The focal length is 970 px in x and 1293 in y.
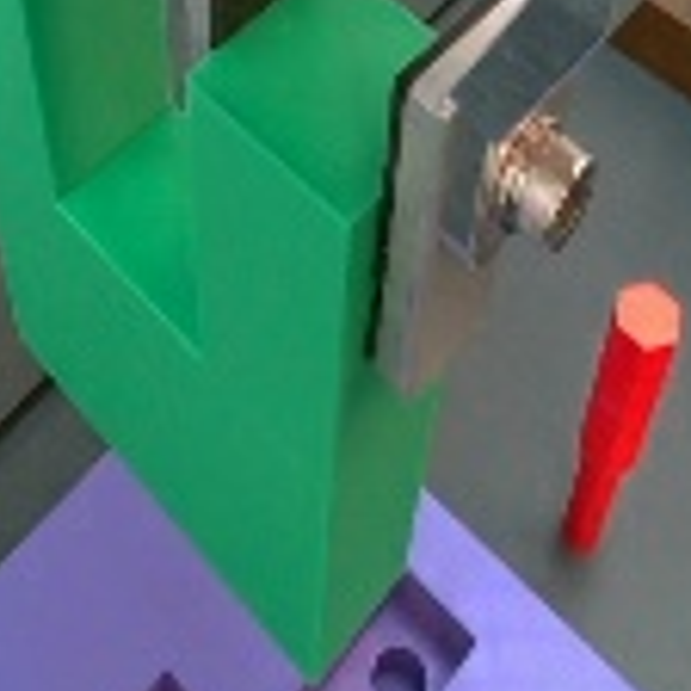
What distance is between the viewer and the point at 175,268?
180 mm

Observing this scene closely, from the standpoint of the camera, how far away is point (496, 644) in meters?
0.31

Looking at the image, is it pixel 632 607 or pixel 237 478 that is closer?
pixel 237 478

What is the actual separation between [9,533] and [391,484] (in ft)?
0.85

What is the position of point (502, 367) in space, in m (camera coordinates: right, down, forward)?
(0.070, 0.008, 0.442)

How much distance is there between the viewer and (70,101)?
0.18 m

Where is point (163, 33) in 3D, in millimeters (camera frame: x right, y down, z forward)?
(-36, -46, 192)

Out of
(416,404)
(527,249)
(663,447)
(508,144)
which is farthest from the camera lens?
(527,249)

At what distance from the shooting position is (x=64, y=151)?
0.18 m

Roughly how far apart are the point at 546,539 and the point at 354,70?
0.28 m

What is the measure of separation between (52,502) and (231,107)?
293 mm

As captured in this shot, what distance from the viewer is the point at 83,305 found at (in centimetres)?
19.7

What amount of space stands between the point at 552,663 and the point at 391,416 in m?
0.17

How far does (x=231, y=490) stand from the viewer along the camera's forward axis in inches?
7.18

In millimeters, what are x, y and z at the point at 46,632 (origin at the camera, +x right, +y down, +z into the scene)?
(-98, 71, 307)

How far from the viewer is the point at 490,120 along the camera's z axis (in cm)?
11.2

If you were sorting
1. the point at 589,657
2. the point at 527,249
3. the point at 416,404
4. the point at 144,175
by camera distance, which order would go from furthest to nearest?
the point at 527,249, the point at 589,657, the point at 144,175, the point at 416,404

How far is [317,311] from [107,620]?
202 millimetres

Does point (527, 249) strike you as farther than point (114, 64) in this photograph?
Yes

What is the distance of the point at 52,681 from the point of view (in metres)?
0.30

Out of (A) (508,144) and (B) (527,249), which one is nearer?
(A) (508,144)

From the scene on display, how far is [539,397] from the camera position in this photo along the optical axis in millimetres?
434

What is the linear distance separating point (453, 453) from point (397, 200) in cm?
30.0
